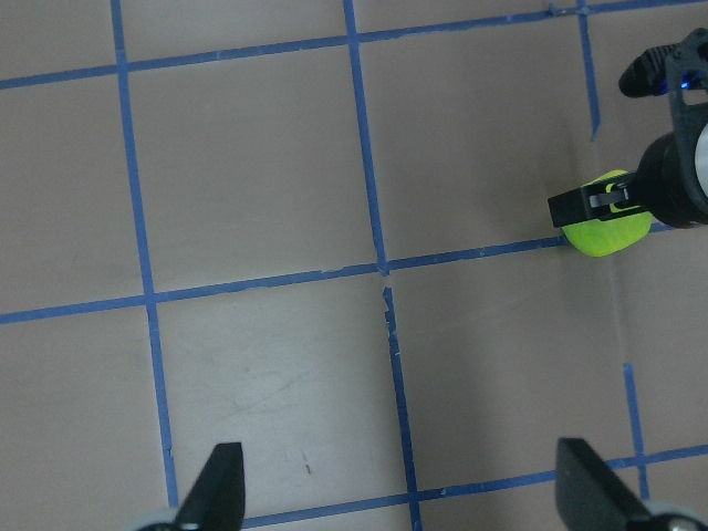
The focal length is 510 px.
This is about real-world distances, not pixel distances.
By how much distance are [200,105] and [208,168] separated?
0.214 feet

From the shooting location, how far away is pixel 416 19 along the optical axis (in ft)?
1.753

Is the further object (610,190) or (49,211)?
(49,211)

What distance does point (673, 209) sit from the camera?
0.352m

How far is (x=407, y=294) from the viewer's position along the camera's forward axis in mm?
527

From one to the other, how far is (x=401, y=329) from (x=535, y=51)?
32.3 cm

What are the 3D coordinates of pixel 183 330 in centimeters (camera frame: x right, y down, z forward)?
(-17.6, 6.3, 51.9)

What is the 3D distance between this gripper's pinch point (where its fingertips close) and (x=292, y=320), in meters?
0.371

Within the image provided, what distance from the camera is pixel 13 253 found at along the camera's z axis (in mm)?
515

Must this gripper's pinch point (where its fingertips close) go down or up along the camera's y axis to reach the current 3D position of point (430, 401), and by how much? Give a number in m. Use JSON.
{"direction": "down", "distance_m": 0.079}

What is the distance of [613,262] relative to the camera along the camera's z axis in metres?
0.533

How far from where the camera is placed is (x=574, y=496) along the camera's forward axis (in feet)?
0.436

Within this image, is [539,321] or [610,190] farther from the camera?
[539,321]

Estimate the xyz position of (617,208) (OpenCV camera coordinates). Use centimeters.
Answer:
(20.0, -4.5, 39.2)

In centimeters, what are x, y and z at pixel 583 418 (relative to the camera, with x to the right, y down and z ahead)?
(23.4, 15.6, 52.9)

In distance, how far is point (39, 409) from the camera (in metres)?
0.512

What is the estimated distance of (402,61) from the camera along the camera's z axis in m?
0.533

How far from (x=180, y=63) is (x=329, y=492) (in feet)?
1.520

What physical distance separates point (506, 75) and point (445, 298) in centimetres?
24.1

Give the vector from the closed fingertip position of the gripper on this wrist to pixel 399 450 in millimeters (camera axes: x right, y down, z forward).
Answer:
(31, 129, 362)

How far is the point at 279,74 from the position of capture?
1.733 ft

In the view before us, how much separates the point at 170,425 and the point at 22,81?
1.249 ft

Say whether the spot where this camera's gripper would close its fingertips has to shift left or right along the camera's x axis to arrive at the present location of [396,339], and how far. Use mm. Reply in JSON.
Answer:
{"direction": "right", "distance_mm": 28}

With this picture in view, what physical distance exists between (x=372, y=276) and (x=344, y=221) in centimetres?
6.2

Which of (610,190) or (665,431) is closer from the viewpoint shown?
(610,190)
